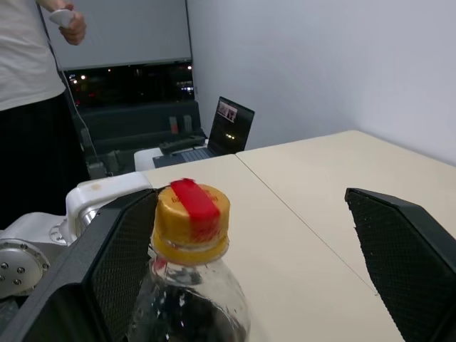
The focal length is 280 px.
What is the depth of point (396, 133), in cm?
66.4
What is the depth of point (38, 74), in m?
0.812
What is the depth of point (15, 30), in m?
0.747
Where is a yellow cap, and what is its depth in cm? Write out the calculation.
Position in the image: (186, 240)
Edge pixels: (154, 222), (228, 225)
Size in the image = √((228 - 154)² + (225 - 222)²) = 74 px
Physical size ≈ 2.6 cm
Depth = focal length · physical size / size in the image = 280 · 2.6 / 74 = 9.8 cm
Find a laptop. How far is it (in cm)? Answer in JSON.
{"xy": [233, 119], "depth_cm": 89.3}
